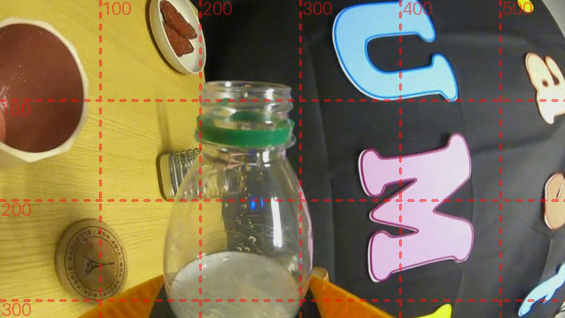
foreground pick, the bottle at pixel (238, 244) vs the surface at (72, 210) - the bottle at pixel (238, 244)
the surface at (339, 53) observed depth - 65.0 cm
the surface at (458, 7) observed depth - 62.6 cm
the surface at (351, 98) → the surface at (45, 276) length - 65.9 cm
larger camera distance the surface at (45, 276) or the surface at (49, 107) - the surface at (45, 276)
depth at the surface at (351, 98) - 64.7 cm
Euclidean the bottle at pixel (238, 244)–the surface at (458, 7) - 94.1 cm
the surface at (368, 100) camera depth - 64.4 cm
